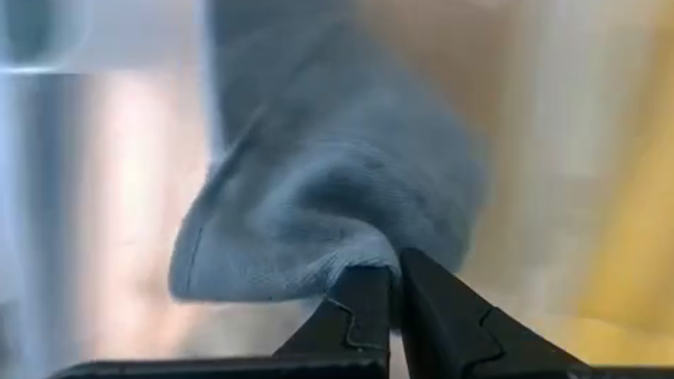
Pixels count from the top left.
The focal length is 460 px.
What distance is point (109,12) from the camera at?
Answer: 30.0 cm.
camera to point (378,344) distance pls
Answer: 6.2 cm.
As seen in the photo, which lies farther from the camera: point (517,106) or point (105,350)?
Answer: Point (105,350).
